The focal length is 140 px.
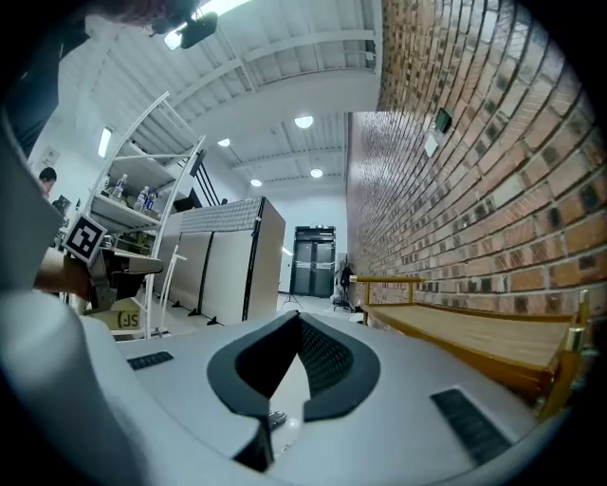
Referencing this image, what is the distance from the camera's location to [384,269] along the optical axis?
1.295m

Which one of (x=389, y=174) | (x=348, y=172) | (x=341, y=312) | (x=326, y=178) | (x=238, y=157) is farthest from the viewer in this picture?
(x=326, y=178)

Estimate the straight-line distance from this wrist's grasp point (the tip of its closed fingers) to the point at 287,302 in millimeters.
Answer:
4087

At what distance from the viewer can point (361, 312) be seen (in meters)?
1.435

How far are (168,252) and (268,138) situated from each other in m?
5.067

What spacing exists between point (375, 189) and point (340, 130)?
163.27 inches

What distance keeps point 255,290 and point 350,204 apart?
13.307 ft

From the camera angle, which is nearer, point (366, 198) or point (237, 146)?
point (366, 198)

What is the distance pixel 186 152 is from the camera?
3.750 feet

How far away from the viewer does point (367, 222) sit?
2130 millimetres

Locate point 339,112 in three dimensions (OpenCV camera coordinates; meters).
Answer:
(0.452, -1.428, 1.264)

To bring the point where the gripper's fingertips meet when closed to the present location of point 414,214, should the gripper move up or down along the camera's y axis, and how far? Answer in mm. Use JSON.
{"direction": "up", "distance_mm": 206}

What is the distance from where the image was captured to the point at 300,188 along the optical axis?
6914mm

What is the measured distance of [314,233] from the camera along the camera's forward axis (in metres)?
6.133

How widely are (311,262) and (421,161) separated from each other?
5.409 metres

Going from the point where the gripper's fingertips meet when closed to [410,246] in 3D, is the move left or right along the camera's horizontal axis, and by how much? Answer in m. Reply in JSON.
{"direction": "right", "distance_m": 0.742}

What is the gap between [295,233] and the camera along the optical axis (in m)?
6.316

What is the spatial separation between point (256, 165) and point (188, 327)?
6.576m

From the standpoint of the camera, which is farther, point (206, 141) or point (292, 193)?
point (292, 193)

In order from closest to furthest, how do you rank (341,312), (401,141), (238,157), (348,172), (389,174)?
(401,141) → (389,174) → (341,312) → (348,172) → (238,157)

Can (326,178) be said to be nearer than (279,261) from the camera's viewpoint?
No

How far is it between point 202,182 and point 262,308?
435.7 cm

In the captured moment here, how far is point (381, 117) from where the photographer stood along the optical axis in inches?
40.88

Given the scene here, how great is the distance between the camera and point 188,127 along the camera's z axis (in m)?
0.887

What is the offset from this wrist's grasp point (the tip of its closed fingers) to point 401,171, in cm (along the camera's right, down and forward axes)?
(76.8, -55.8, 76.1)

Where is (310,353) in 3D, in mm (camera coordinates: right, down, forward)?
(9, 83, 88)

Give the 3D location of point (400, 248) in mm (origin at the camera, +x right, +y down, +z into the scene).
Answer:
(775, 67, 954)
